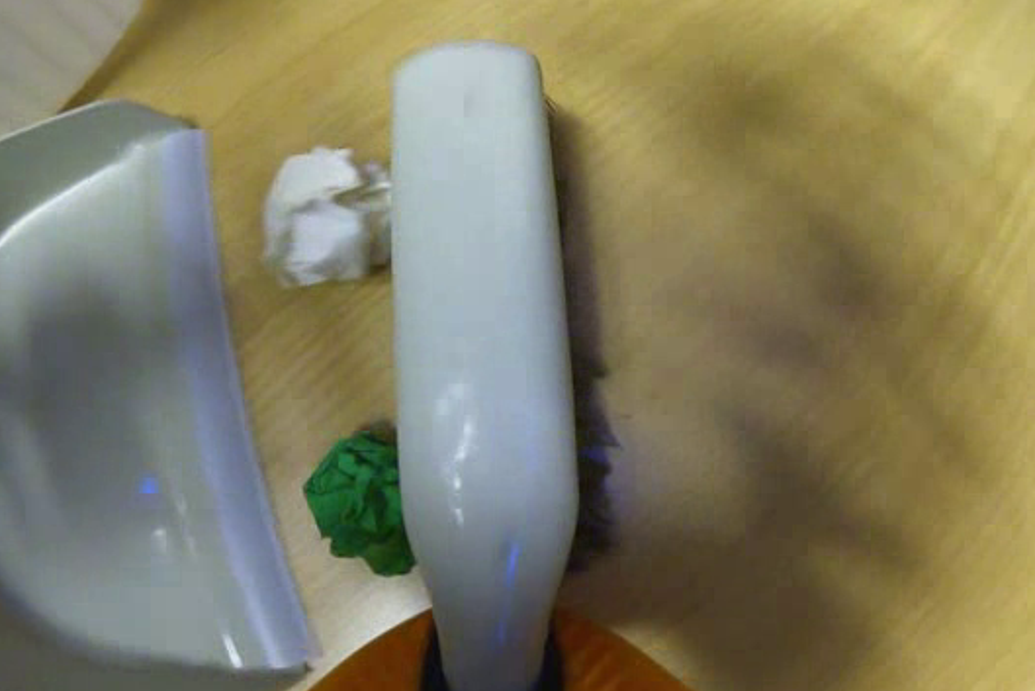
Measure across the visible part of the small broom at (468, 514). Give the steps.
Real size ≈ 3.0 cm
Edge pixels: (403, 518), (577, 509)
Size in pixels = √((577 − 403)² + (518 − 509)²) = 174 px
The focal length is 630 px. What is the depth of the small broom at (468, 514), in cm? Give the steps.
Depth = focal length × real size / size in pixels = 630 × 3.0 / 174 = 10.9 cm
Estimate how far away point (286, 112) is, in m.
0.181
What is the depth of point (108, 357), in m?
0.181
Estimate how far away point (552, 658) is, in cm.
10.9
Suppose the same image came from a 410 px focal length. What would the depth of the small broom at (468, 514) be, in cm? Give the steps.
Depth = focal length × real size / size in pixels = 410 × 3.0 / 174 = 7.1 cm
